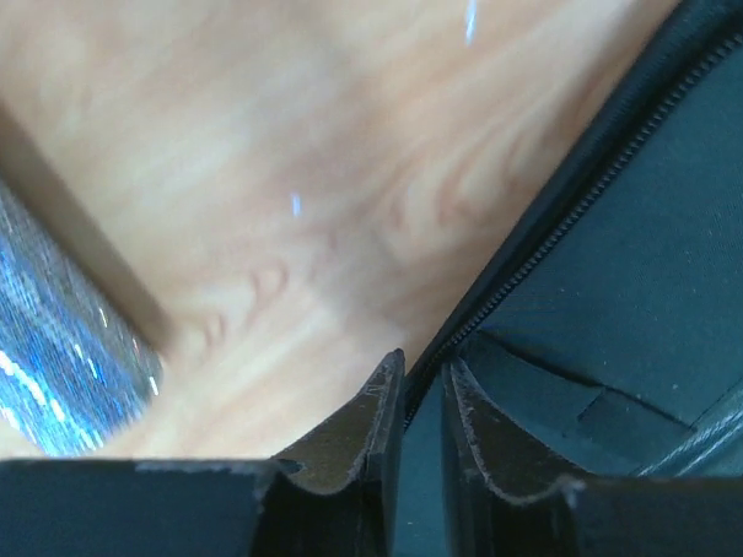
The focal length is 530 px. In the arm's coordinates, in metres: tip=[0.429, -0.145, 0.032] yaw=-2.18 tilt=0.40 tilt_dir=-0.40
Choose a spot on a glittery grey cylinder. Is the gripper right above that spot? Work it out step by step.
Glittery grey cylinder: at (3, 309)
Spot straight below the gripper: (427, 329)
Gap right in the image ≈ -0.103 m
Gap up in the image ≈ 0.021 m
Image right, in the arm's axes = (cos(yaw), sin(yaw)) = (cos(-2.18), sin(-2.18)) = (-0.572, -0.820)
Image up, in the arm's axes = (-sin(yaw), cos(yaw)) = (0.820, -0.572)
Move = gap right × image right + gap up × image up = -0.103 × (-0.572, -0.820) + 0.021 × (0.820, -0.572) = (0.076, 0.072) m
Target = tip + move = (0.429, -0.145) + (0.076, 0.072) = (0.505, -0.073) m
Length of the move = √(0.076² + 0.072²) = 0.105 m
Lined up (within 0.02 m)? 0.105 ≥ 0.02, so no
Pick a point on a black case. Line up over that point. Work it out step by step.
Black case: at (690, 325)
Spot straight below the gripper: (427, 329)
Gap right in the image ≈ 0.082 m
Gap up in the image ≈ 0.002 m
Image right, in the arm's axes = (cos(yaw), sin(yaw)) = (cos(-2.18), sin(-2.18)) = (-0.572, -0.820)
Image up, in the arm's axes = (-sin(yaw), cos(yaw)) = (0.820, -0.572)
Move = gap right × image right + gap up × image up = 0.082 × (-0.572, -0.820) + 0.002 × (0.820, -0.572) = (-0.045, -0.068) m
Target = tip + move = (0.429, -0.145) + (-0.045, -0.068) = (0.384, -0.213) m
Length of the move = √((-0.045)² + (-0.068)²) = 0.082 m
Lined up before moving (within 0.02 m)? 0.082 ≥ 0.02, so no
